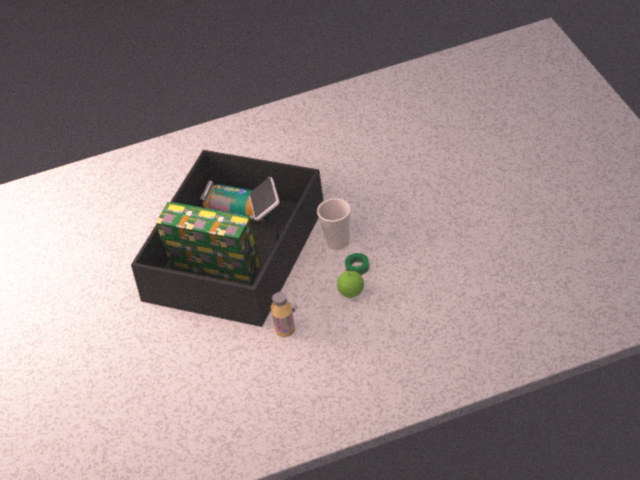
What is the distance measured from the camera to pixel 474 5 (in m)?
5.229

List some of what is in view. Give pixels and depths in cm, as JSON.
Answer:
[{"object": "bottle", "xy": [282, 315], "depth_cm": 298.9}, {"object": "phone", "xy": [264, 198], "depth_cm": 318.5}]

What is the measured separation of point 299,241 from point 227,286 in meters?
0.263

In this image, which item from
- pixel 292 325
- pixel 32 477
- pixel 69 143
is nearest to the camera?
pixel 32 477

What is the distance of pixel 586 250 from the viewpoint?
10.278 ft

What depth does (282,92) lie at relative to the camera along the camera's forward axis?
195.68 inches

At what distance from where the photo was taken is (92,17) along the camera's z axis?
17.819 feet

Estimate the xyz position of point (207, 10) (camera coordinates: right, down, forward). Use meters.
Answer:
(-0.436, -0.889, 5.385)

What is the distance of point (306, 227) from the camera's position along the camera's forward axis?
3.227m

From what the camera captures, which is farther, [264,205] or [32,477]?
[264,205]

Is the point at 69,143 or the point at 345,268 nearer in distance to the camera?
the point at 345,268

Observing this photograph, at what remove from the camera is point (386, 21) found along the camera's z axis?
17.104 feet

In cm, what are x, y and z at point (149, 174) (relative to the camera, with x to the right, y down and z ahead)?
(-42.6, -16.4, 347.5)

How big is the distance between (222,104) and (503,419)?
1718 mm

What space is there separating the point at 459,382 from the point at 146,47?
2735 millimetres

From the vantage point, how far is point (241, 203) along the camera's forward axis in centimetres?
326.2

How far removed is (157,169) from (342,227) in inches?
22.91

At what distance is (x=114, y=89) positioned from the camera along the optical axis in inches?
200.17
